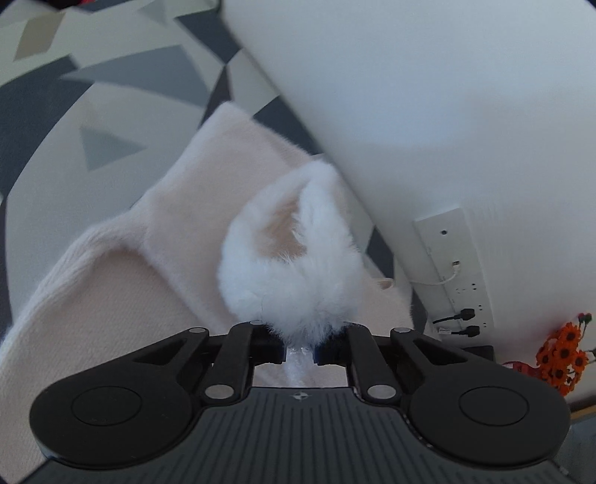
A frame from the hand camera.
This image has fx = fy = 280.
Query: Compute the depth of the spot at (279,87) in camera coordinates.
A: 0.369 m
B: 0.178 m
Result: A: 0.369 m
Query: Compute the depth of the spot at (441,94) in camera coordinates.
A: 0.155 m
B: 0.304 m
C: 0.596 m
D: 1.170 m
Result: B: 0.304 m
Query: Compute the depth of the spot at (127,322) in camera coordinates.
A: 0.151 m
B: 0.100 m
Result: A: 0.151 m
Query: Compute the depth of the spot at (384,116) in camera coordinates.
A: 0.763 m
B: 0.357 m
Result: B: 0.357 m
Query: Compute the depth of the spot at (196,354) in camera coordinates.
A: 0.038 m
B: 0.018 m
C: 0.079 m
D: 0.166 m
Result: C: 0.079 m
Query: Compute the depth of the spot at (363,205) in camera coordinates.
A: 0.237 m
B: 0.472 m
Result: B: 0.472 m
